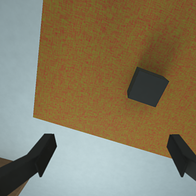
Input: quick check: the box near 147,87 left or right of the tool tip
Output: right
